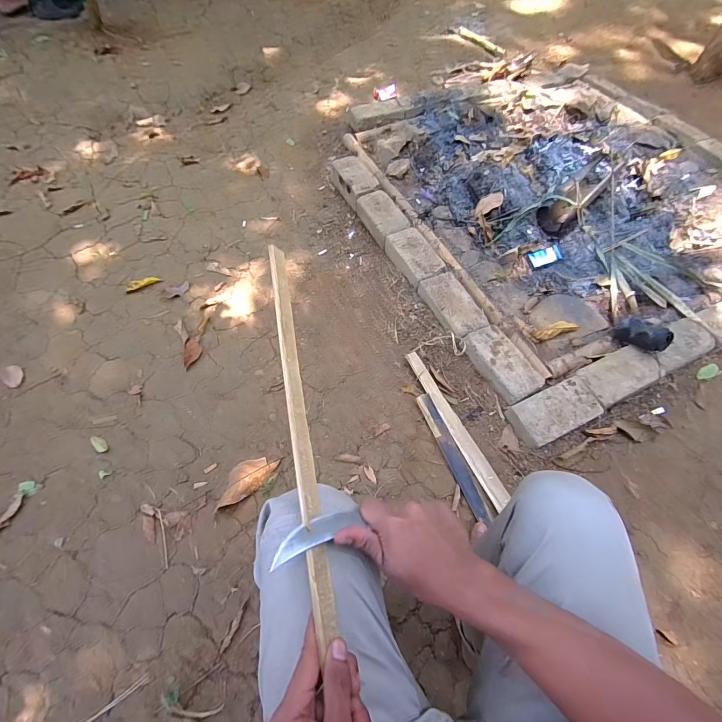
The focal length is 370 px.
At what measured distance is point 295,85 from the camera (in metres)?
1.88

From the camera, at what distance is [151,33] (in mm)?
2060

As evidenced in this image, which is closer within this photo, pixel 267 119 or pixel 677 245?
pixel 677 245

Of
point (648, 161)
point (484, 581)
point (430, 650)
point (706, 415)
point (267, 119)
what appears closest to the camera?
point (484, 581)

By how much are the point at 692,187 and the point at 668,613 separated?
147.9 centimetres

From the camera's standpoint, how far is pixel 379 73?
189.1 cm

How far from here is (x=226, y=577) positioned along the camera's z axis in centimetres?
75.0

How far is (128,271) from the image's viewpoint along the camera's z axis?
3.963ft

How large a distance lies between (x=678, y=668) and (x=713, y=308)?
0.92 metres

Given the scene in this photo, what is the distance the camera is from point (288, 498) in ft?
1.35

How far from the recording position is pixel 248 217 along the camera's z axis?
4.369 ft

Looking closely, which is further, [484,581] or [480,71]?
[480,71]

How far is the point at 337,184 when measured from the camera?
4.460 ft

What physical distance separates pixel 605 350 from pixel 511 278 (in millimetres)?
355

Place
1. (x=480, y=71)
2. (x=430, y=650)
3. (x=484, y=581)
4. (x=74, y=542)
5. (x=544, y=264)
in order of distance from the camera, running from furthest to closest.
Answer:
(x=480, y=71)
(x=544, y=264)
(x=74, y=542)
(x=430, y=650)
(x=484, y=581)

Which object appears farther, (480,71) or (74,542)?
(480,71)

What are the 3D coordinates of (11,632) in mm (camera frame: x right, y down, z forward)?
(-683, 531, 706)

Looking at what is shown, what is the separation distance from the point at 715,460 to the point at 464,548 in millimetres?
930

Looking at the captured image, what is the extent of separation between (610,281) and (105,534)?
1.52 metres

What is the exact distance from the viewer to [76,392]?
969 millimetres

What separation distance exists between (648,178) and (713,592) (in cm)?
144.5

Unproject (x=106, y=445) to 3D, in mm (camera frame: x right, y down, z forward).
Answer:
(-623, 209, 891)

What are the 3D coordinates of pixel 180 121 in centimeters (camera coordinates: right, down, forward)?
(-83.3, -110.3, 170.9)
